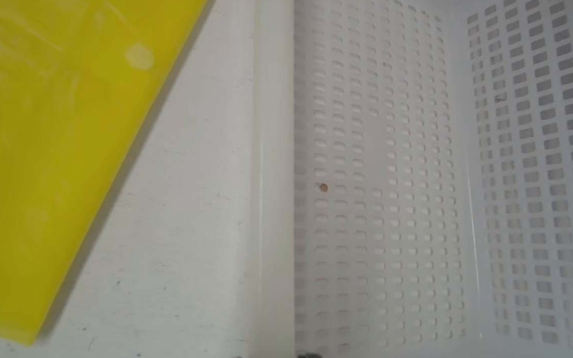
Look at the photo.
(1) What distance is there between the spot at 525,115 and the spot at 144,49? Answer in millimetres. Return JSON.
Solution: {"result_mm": 270}
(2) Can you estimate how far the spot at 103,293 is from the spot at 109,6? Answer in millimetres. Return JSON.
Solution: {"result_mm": 142}
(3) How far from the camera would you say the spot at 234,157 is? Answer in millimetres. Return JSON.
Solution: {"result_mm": 219}
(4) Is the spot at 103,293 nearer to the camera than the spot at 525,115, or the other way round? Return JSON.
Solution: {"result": "spot at 103,293"}
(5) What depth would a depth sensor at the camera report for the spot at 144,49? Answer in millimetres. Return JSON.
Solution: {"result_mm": 174}
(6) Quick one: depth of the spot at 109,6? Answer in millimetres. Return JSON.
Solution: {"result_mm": 166}
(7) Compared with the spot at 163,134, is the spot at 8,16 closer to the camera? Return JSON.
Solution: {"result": true}
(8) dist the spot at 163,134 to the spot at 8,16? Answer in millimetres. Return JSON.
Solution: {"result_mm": 92}
